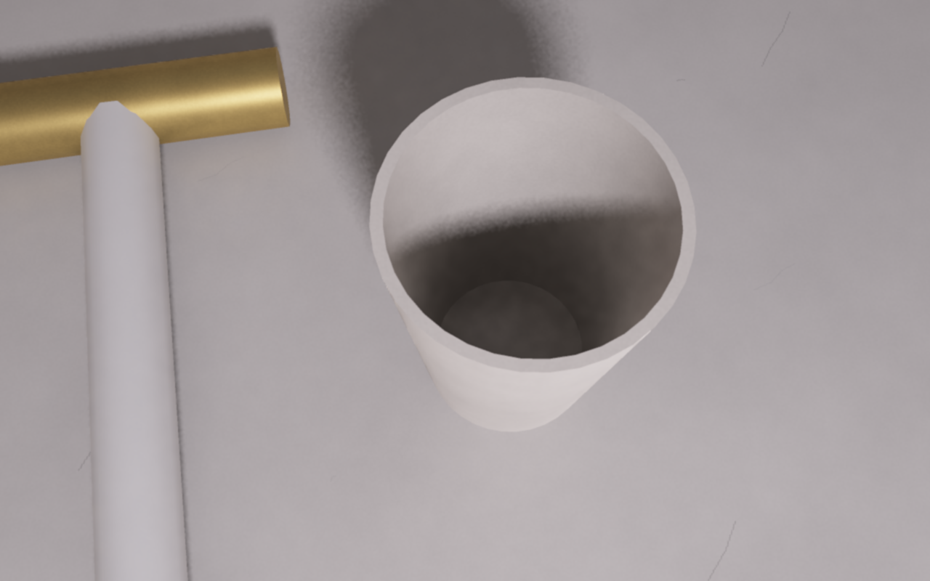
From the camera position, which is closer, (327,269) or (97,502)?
(97,502)

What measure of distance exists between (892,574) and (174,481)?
0.212 m

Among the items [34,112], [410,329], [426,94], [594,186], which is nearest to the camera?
[410,329]

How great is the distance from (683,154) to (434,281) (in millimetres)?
109

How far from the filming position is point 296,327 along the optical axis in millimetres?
323

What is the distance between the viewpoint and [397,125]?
35.1 centimetres

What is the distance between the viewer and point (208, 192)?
34.0 centimetres

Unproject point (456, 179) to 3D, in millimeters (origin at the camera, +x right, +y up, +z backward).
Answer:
(-2, 29, -266)

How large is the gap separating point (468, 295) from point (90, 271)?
0.382 feet

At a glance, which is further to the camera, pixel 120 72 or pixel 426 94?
pixel 426 94

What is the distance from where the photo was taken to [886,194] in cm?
34.4

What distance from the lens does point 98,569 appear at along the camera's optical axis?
27.4cm

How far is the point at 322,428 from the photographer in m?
0.311

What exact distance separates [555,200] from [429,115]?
0.057 m

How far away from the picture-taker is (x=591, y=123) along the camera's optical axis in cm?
24.7

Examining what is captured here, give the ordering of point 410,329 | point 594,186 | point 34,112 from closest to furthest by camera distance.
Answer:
point 410,329 < point 594,186 < point 34,112

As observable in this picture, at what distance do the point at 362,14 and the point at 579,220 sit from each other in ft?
0.450

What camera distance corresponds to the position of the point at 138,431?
0.933 ft

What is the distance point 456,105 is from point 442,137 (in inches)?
0.40

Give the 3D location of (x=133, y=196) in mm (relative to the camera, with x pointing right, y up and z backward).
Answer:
(-103, 29, -313)

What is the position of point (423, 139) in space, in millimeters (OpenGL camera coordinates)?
(-10, 36, -240)

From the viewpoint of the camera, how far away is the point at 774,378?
1.047ft
